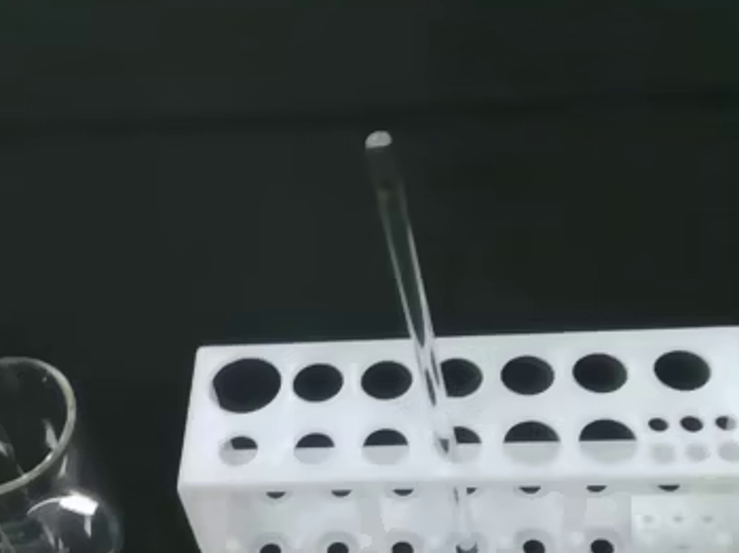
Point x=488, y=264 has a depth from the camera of 68.3 cm.
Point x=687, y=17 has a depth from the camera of 80.1 cm.
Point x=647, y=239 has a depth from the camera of 68.6 cm.
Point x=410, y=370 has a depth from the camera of 53.1 cm.
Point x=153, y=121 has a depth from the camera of 78.6 cm.
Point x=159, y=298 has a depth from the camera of 68.9 cm.
